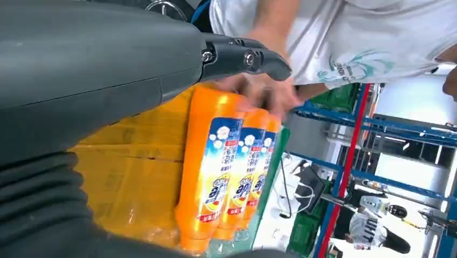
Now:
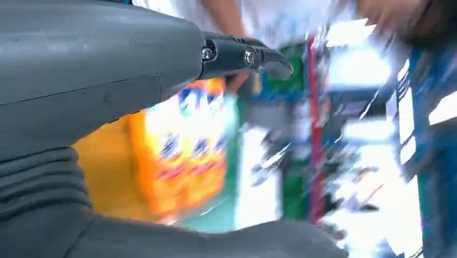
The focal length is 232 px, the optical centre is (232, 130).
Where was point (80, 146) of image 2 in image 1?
[134, 174]
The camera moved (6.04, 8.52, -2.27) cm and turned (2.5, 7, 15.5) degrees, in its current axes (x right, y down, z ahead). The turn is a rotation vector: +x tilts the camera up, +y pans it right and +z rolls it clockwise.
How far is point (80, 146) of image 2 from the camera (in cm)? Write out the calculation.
Same point in image 1: (134, 174)
Lens distortion: small
Without the rotation = (134, 174) rotated by (-2.5, -7, -15.5) degrees = (116, 218)
Parallax in y = 218 - 146 = 72 px
Pixels from centre = 218 - 130 = 88 px
Depth = (focal length · move down - pixels from centre · move ahead) / parallax = (232 · 8.52 - 88 · (-2.27)) / 72 = (1976.64 - (-199.76)) / 72 = 2176.4 / 72 = 30.2 cm
